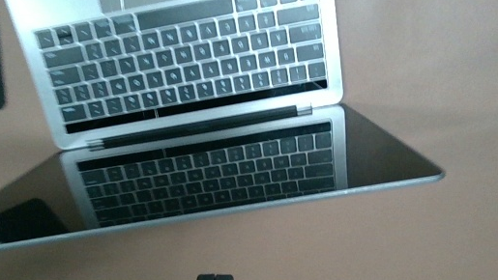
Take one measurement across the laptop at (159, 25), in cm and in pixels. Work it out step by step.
Physical span ≈ 30.5 cm
Opposite edges: (18, 38), (335, 10)
Span in pixels = √((335 - 18)² + (38 - 10)²) = 318 px
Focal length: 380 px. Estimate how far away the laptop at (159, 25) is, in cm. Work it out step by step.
Distance from the camera = focal length · physical span / span in pixels = 380 · 30.5 / 318 = 36.4 cm
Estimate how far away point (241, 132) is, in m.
0.36
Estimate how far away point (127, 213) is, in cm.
25.1
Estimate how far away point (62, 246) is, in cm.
43.2
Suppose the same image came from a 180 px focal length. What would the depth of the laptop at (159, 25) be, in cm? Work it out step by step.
Distance from the camera = focal length · physical span / span in pixels = 180 · 30.5 / 318 = 17.3 cm
